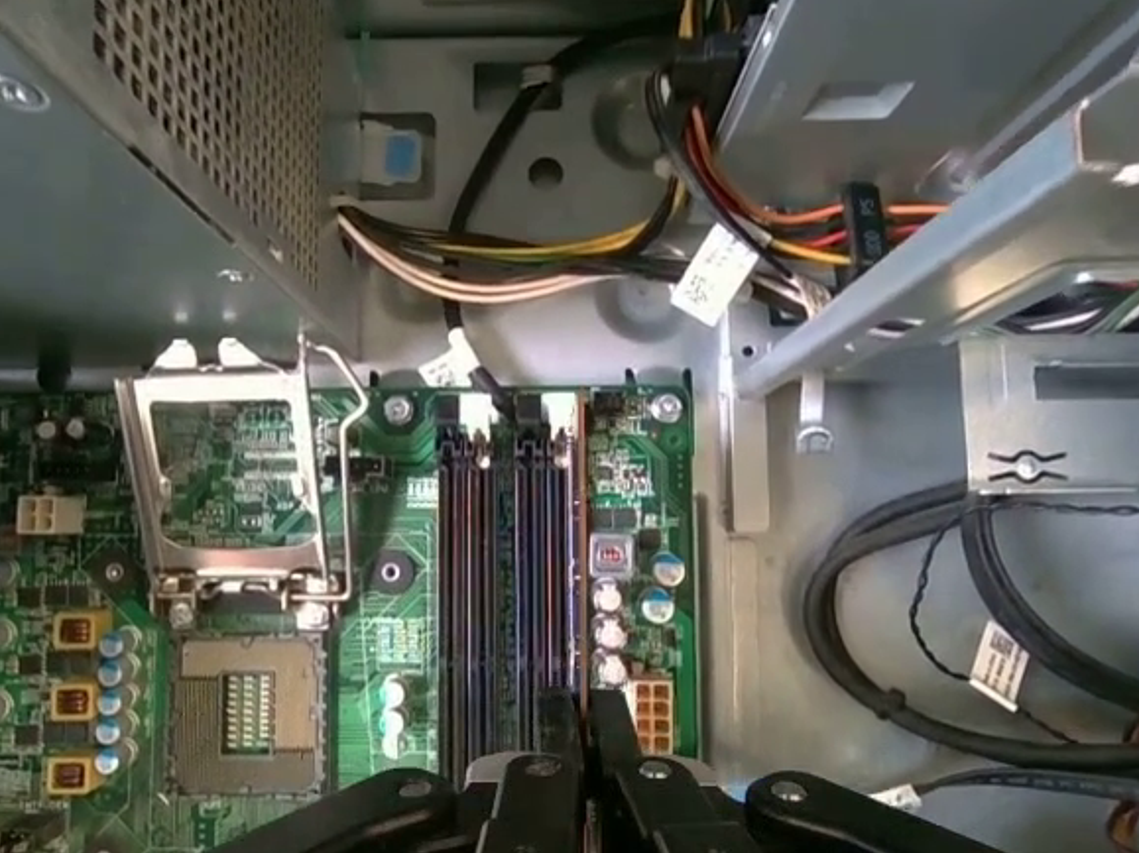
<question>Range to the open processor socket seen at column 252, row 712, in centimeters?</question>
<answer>I'd estimate 20.5 cm.</answer>
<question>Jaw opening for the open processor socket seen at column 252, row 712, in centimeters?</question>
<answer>About 4.0 cm.</answer>
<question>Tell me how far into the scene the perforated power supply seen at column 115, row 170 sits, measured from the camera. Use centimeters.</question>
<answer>The perforated power supply seen at column 115, row 170 sits about 10.4 cm away.</answer>
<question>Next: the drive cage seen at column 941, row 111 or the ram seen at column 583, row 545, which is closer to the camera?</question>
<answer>The drive cage is in front.</answer>
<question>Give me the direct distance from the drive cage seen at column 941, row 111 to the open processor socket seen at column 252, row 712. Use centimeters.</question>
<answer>21.6 cm or so.</answer>
